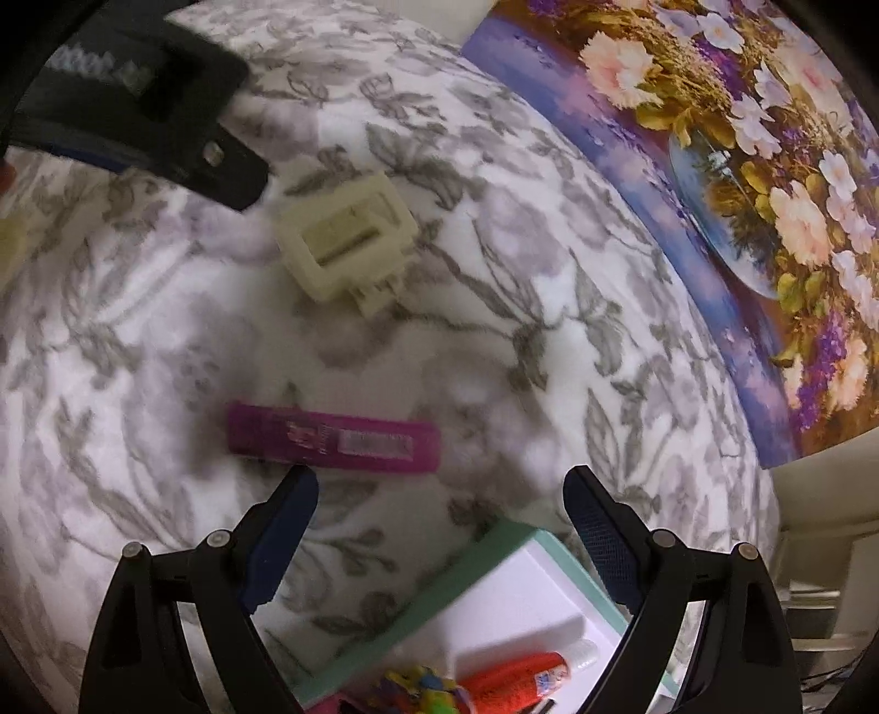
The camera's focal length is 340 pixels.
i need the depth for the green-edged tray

Somewhere near 4.4 in.

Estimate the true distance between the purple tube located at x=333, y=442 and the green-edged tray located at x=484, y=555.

Looks like 2.7 in.

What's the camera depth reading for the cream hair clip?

Close to 4.6 in.

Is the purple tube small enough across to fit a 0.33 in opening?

No

